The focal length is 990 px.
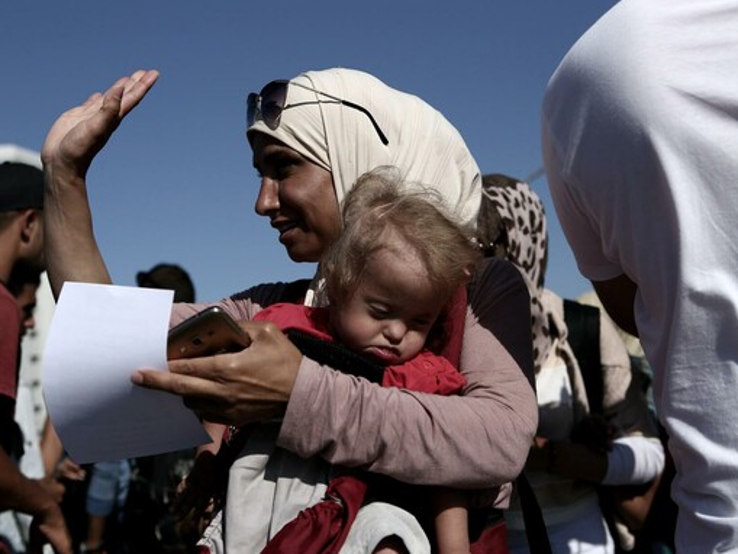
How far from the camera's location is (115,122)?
6.70ft

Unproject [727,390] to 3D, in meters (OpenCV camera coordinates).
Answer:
(0.51, 0.16, 1.42)

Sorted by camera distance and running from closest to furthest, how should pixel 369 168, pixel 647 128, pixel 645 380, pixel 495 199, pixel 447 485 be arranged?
pixel 647 128 < pixel 447 485 < pixel 369 168 < pixel 495 199 < pixel 645 380

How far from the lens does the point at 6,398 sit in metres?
3.22

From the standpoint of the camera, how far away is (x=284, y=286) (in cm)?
221

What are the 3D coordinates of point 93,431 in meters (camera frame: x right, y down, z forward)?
(-0.46, 0.26, 1.65)

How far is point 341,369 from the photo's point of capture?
1809mm

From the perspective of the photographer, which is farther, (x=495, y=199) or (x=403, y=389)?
(x=495, y=199)

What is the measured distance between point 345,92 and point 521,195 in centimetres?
132

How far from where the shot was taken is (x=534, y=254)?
10.8 feet

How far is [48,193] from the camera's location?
203cm

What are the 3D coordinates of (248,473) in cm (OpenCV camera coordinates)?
(-21, 35, 174)

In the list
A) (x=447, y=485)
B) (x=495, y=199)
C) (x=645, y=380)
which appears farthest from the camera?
(x=645, y=380)

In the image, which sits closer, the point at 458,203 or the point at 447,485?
the point at 447,485

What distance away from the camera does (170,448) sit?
174 cm

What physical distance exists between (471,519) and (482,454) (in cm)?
19

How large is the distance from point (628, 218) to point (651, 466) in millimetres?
2191

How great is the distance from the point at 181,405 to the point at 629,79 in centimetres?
89

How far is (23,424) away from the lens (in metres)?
5.06

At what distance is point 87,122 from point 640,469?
7.42 feet

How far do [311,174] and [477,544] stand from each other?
2.79 feet

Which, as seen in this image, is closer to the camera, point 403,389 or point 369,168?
point 403,389

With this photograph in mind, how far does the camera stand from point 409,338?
1.86 metres
